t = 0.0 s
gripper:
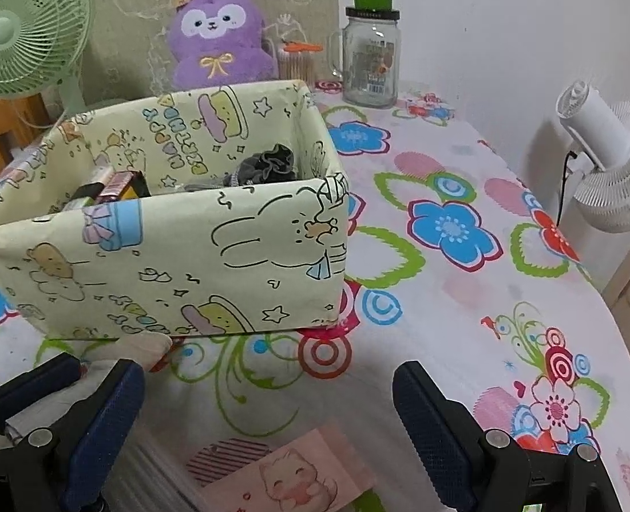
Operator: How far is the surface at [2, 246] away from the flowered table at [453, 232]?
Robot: approx. 29.5 centimeters
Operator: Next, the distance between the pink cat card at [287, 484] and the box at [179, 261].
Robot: approx. 10.9 centimeters
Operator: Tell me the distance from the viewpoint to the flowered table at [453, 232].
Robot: approx. 26.6 centimeters
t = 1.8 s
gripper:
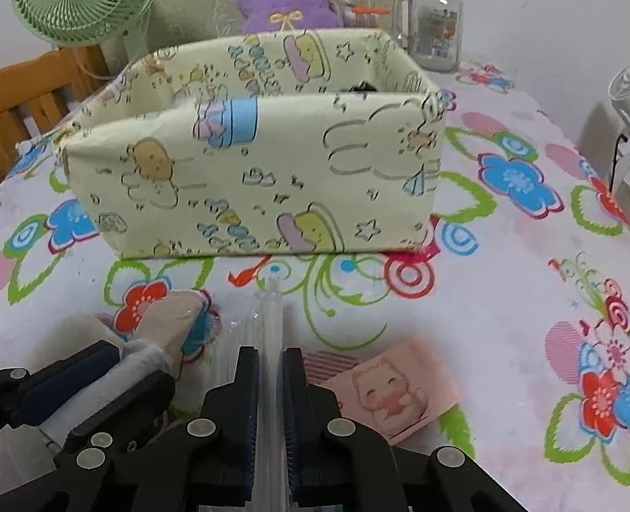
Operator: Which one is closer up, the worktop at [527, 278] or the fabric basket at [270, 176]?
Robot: the fabric basket
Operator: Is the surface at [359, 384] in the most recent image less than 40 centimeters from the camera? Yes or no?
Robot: yes
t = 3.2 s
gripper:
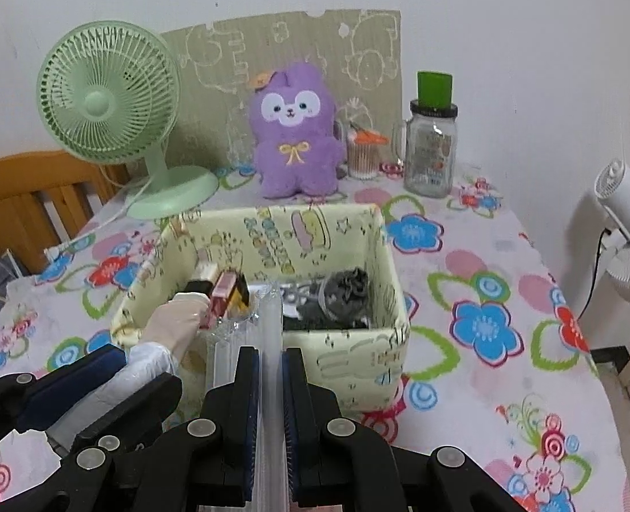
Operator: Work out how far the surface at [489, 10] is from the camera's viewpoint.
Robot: approx. 44.5 centimeters
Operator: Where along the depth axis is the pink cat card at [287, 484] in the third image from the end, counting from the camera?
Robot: approx. 13.0 centimeters
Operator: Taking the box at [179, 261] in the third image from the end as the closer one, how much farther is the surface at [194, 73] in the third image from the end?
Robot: approx. 26.1 centimeters
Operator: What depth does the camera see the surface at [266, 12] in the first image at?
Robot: approx. 46.1 centimeters
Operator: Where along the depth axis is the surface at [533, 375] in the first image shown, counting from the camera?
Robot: approx. 17.5 centimeters
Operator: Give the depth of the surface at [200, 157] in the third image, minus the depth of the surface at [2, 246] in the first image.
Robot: 53.7 centimeters
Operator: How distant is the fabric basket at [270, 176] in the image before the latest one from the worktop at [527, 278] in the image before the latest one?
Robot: approx. 16.4 centimeters
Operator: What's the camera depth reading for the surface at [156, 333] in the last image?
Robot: approx. 13.5 centimeters
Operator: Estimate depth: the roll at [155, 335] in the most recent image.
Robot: approx. 13.4 centimeters
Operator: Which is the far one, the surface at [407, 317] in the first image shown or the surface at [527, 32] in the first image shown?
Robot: the surface at [527, 32] in the first image shown
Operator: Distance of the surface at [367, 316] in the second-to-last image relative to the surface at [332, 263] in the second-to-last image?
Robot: approx. 4.1 centimeters
